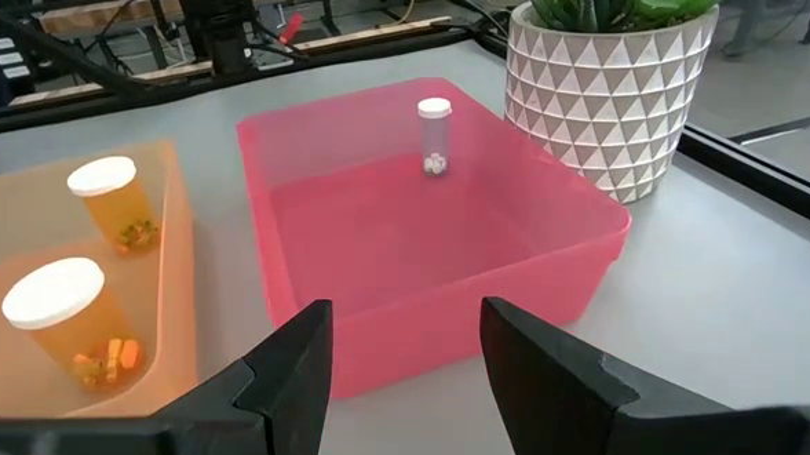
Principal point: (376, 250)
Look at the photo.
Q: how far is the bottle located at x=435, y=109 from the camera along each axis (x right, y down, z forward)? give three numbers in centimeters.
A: (5.0, -10.7, 35.6)
